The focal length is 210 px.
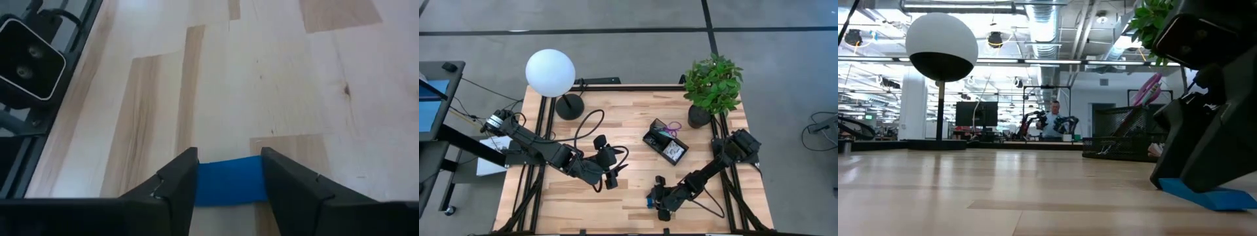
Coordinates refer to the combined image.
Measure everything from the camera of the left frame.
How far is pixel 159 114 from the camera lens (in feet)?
0.368

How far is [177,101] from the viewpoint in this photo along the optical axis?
0.372 ft

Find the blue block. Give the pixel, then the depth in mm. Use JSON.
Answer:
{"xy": [228, 181], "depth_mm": 89}

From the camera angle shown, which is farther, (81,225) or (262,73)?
(262,73)

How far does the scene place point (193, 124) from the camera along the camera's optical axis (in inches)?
4.14

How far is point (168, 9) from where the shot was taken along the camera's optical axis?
0.481 feet

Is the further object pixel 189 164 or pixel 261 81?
pixel 261 81

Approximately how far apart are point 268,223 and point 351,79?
0.255ft

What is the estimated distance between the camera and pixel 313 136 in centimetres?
9.2

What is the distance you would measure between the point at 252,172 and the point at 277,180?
0.010 metres

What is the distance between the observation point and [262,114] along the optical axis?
0.100 metres

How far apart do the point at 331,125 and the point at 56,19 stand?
211 millimetres

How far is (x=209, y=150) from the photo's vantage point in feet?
0.320

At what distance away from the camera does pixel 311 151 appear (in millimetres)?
89

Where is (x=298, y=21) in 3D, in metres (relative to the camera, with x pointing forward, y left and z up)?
(0.119, -0.050, 0.055)

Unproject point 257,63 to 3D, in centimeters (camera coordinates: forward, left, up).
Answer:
(11.3, -2.5, 3.0)

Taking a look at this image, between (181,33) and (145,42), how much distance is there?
2.4 cm

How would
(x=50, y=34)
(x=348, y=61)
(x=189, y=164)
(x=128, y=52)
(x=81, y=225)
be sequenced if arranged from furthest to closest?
(x=50, y=34), (x=128, y=52), (x=348, y=61), (x=189, y=164), (x=81, y=225)
